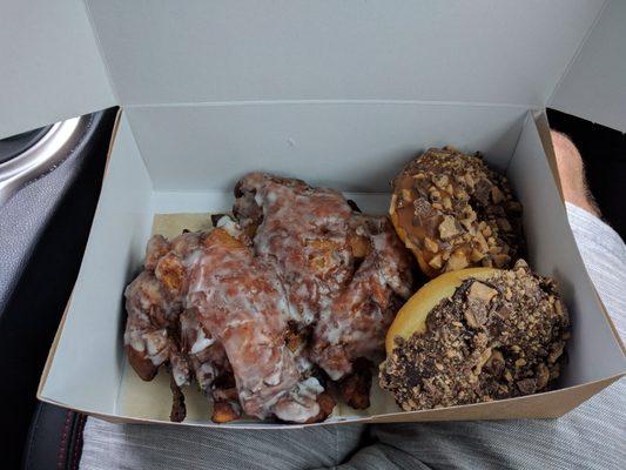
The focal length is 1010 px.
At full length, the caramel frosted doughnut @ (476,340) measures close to 0.09 meters.
